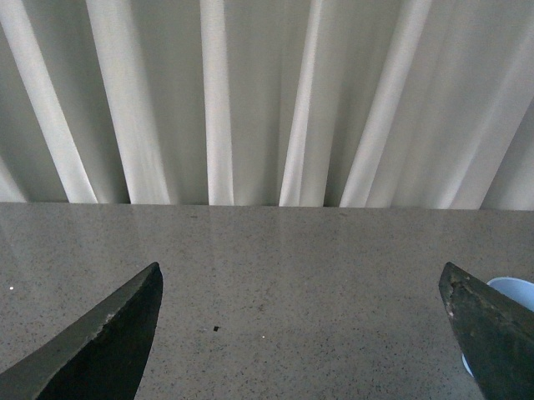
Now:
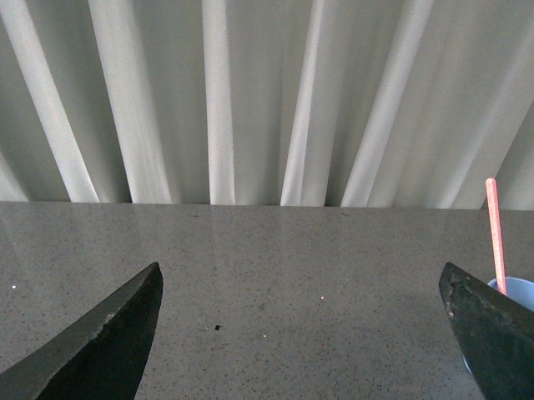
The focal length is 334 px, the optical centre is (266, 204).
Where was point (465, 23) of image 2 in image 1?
[463, 24]
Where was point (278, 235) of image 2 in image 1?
[277, 236]
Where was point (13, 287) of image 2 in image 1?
[11, 288]
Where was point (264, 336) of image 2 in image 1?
[263, 337]
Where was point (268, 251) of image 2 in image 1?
[267, 251]
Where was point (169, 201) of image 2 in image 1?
[168, 201]
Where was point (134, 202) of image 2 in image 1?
[133, 202]
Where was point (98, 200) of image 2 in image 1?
[96, 201]
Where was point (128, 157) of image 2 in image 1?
[127, 157]
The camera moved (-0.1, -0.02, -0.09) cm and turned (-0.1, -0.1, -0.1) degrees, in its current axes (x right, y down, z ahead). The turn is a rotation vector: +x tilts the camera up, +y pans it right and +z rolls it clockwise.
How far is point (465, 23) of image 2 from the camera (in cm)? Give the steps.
In image 1: (463, 24)
Lens distortion: small
Without the rotation = (463, 24) rotated by (0.1, 0.1, 0.1) degrees = (464, 23)
Shift in x = 464 - 465 = -1 px, too small to triangulate
Depth ~ 47.2 cm
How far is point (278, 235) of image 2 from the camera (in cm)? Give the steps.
In image 1: (277, 236)
Lens distortion: small
Without the rotation = (277, 236) rotated by (0.1, 0.1, 0.1) degrees = (278, 235)
Shift in x = 278 - 278 = 0 px, too small to triangulate
Depth ~ 56.5 cm
